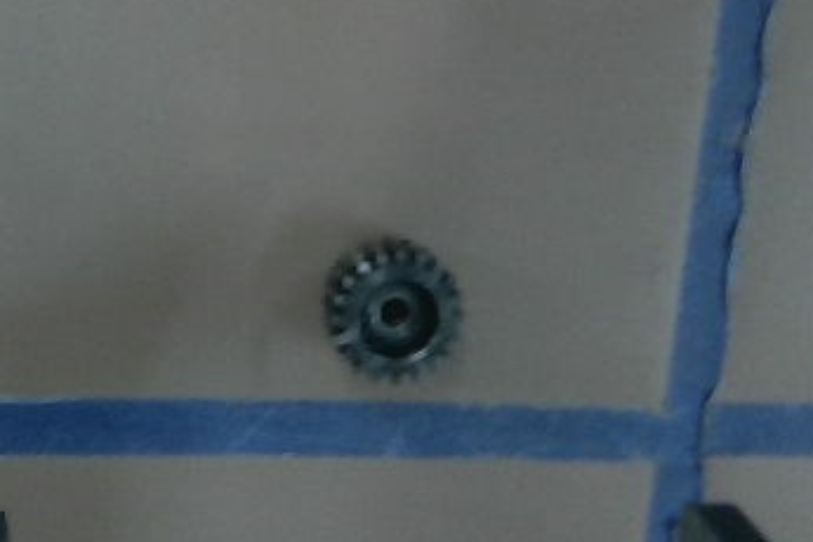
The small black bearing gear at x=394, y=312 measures 0.022 metres across.
